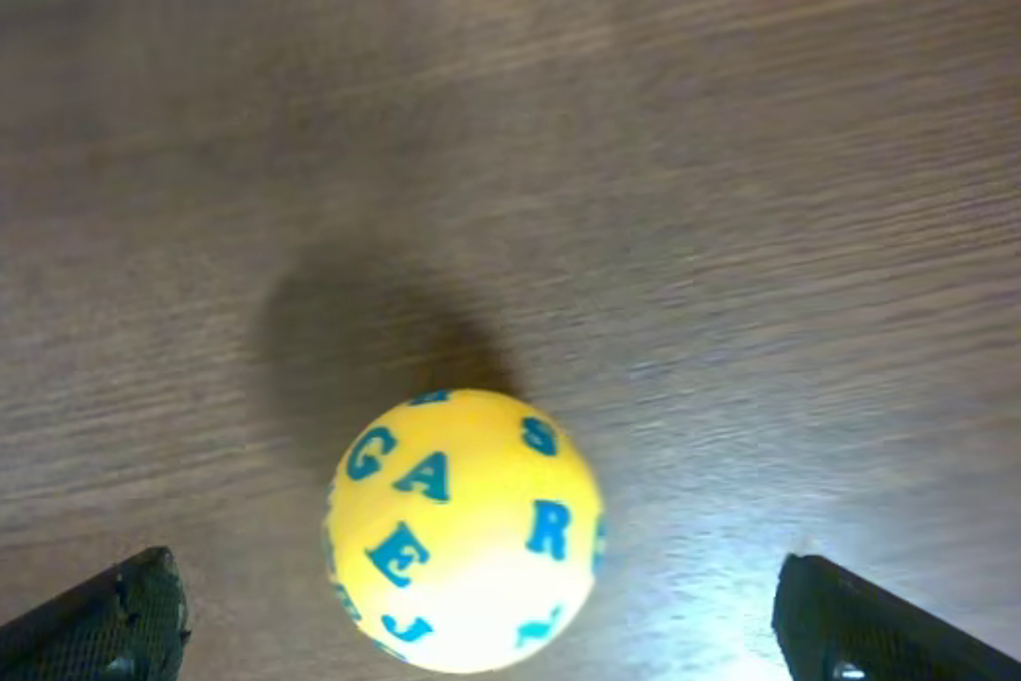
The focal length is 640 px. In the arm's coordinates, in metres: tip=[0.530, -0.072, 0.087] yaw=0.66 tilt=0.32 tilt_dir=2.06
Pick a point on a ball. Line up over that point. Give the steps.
Ball: pixel (464, 530)
Where the gripper would land: (478, 506)
Error right in the image ≈ -0.003 m
Error up in the image ≈ -0.004 m
Image right, in the arm's axes = (cos(yaw), sin(yaw)) = (cos(0.66), sin(0.66)) = (0.790, 0.613)
Image up, in the arm's axes = (-sin(yaw), cos(yaw)) = (-0.613, 0.790)
Move = error right × image right + error up × image up = -0.003 × (0.790, 0.613) + (-0.004) × (-0.613, 0.790) = (0.000, -0.005) m
Target = tip + move = (0.530, -0.072) + (0.000, -0.005) = (0.530, -0.077) m
Length of the move = √(0.000² + (-0.005)²) = 0.005 m
Lined up before moving (within 0.02 m)? 0.005 < 0.02, so yes
